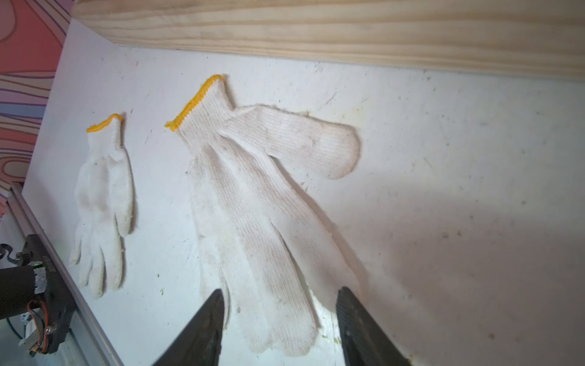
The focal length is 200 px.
- Where along the depth axis is the spot at (366, 40), counting from the camera?
- It's 4.6 inches away.
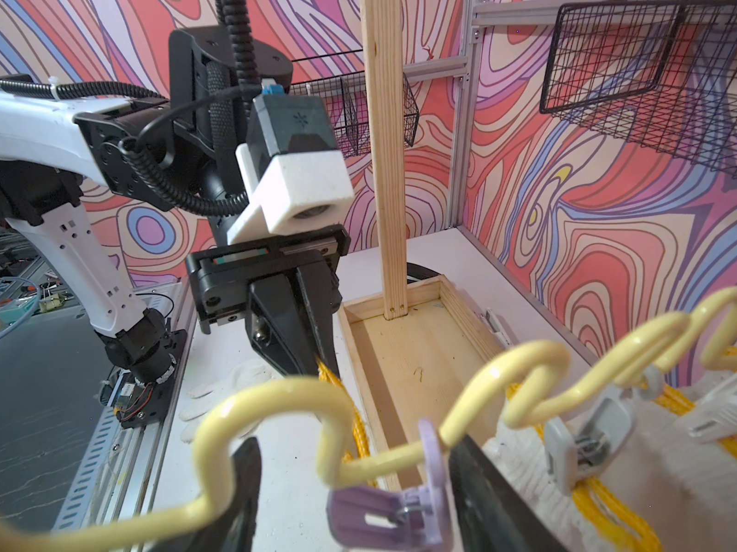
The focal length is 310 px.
- Where along the depth axis is the spot at (83, 244), counting from the camera?
- It's 16.0 inches away.
